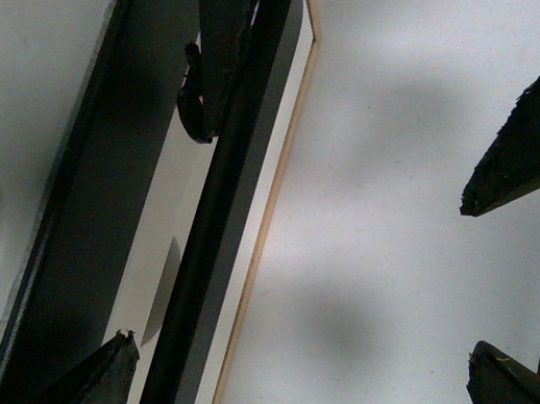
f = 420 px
**Question:** Is the drawer at (9,87) right of the gripper or left of it?
**Answer:** left

**Question:** The drawer at (9,87) — depth? In centimetres, please.
**Answer:** 7.1

**Question:** How far do you have to raise or lower the gripper, in its own frame, to point straight at the drawer at (9,87)? In centimetres, please. Positive means down.
**Answer:** -5.8

